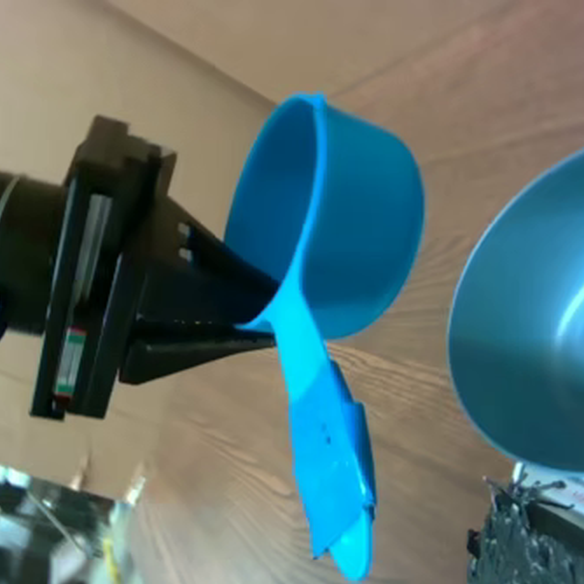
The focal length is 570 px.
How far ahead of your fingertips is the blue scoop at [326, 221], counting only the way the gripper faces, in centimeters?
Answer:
8.7
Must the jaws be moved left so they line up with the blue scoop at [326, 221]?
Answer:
no
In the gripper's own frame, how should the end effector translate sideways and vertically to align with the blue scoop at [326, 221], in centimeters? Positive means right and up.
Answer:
[3.3, 2.7]
